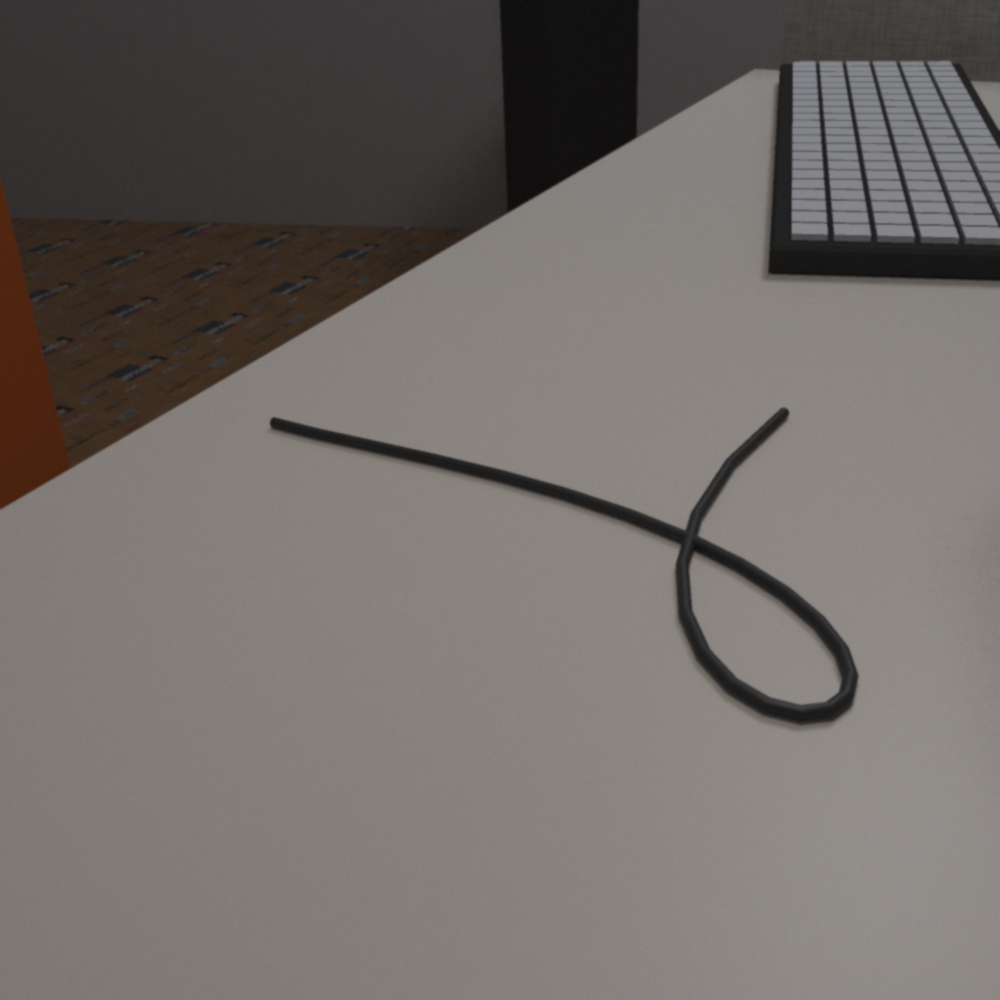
What is the depth value of the surface at (363, 269)? Roughly is fine.
Answer: 351 centimeters
Has the surface at (968, 535) got more than 70 centimeters of space between it and the camera? (yes/no)
Answer: No
From the camera, how far is the keyboard at pixel (884, 173)? Roughly is fine.
Answer: 65 centimeters
How distant is the keyboard at pixel (884, 173) from the surface at (131, 107)? Roughly is fine.
Answer: 361 centimeters
